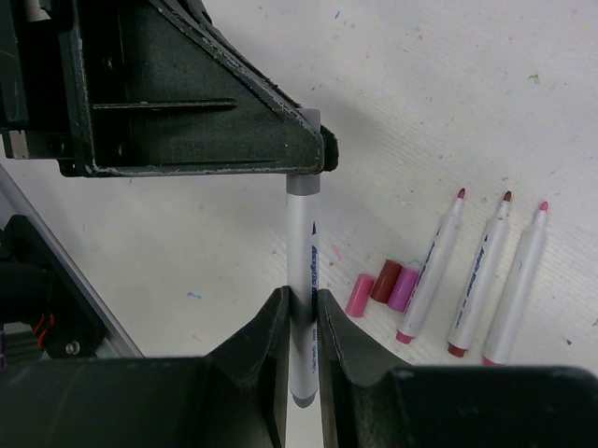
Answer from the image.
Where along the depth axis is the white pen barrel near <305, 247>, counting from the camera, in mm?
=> 137 millimeters.
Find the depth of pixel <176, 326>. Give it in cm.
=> 33.4 centimeters.
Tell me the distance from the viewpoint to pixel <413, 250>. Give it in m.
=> 0.260 meters.
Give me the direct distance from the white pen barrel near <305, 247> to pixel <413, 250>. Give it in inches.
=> 5.7 inches.
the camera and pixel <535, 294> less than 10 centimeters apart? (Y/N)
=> N.
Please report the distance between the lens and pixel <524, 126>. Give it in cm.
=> 23.9 centimeters.
